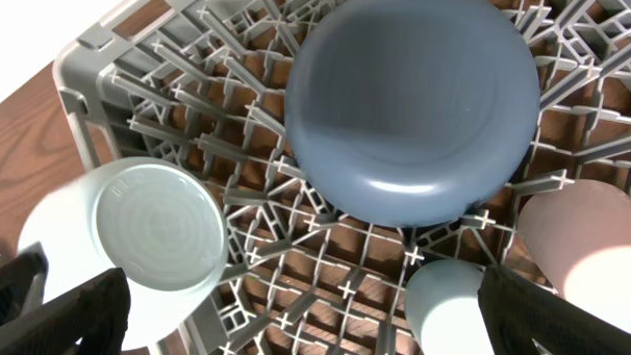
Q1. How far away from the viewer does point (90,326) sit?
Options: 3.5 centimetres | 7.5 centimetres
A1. 7.5 centimetres

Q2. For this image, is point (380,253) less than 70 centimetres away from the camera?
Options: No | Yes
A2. Yes

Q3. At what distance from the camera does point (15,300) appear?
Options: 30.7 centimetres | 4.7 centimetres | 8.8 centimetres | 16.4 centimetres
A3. 16.4 centimetres

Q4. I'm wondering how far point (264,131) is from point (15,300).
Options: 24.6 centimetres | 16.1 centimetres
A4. 24.6 centimetres

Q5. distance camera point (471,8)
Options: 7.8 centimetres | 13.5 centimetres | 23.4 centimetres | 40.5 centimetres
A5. 23.4 centimetres

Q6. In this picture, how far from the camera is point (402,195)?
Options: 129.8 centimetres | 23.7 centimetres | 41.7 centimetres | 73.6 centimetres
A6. 23.7 centimetres

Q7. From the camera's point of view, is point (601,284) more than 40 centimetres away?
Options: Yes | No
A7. No

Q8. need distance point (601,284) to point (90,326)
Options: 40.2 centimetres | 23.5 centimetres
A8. 23.5 centimetres

